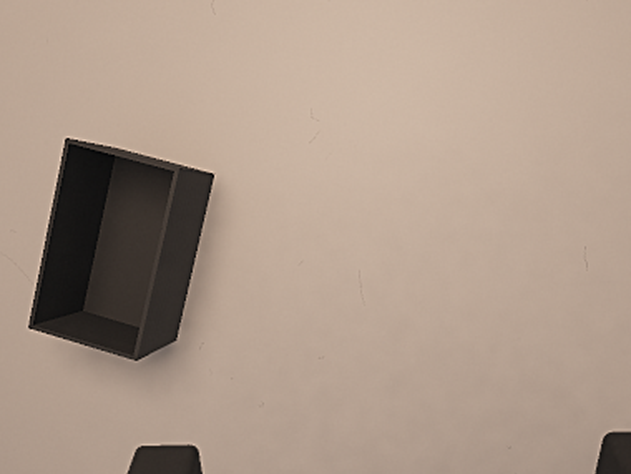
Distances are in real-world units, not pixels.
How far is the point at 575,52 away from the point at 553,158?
0.051 metres

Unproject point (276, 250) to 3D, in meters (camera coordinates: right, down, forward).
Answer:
(-0.021, 0.007, 0.338)

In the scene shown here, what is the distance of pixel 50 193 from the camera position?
359 millimetres

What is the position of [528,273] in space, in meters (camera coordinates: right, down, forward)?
(0.107, 0.019, 0.315)

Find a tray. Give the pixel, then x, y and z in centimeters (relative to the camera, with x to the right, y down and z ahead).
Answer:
(118, 250), at (-10.7, 0.8, 35.0)

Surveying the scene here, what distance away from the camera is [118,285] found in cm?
35.1

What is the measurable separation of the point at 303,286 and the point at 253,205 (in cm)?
5.0

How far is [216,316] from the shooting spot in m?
0.345

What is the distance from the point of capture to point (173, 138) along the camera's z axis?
345 mm

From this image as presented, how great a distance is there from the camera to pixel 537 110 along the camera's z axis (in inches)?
12.27

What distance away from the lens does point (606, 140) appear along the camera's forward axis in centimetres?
30.6

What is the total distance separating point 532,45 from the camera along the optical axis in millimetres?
311

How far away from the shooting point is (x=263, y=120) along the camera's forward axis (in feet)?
1.103

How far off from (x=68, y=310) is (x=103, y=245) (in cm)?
3.9
